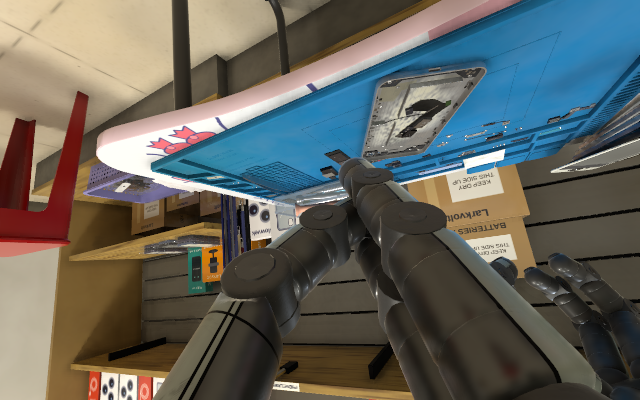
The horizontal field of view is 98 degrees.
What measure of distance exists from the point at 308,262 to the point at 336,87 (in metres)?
0.151

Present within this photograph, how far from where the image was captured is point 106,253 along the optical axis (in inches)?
44.36

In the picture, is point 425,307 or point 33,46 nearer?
point 425,307

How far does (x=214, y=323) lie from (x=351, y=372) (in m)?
0.760

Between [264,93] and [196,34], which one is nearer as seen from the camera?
[264,93]

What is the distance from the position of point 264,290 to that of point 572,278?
0.883 feet

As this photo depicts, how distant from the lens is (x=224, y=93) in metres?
0.730

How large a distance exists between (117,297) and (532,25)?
173.3 cm

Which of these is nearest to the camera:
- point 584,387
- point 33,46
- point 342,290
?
point 584,387

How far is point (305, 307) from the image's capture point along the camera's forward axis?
1.013 m

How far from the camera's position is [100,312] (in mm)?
1289

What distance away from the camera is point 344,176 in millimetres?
122

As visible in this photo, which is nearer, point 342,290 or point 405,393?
point 405,393

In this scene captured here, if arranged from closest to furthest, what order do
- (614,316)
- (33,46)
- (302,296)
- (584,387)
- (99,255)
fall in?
1. (584,387)
2. (302,296)
3. (614,316)
4. (33,46)
5. (99,255)

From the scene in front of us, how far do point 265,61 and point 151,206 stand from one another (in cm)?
91.1

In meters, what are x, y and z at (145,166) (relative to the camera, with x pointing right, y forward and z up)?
(-0.188, 0.302, 0.036)

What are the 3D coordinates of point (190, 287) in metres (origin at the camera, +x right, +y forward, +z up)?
(-0.557, 1.202, -0.376)

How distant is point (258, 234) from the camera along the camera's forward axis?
2.772 ft

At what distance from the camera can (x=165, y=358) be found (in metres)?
1.058

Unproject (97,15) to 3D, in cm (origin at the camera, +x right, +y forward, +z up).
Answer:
(-47.4, 59.6, 39.3)

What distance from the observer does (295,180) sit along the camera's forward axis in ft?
1.304

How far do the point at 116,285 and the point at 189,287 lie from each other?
18.37 inches

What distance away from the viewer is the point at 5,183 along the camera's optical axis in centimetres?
83.2
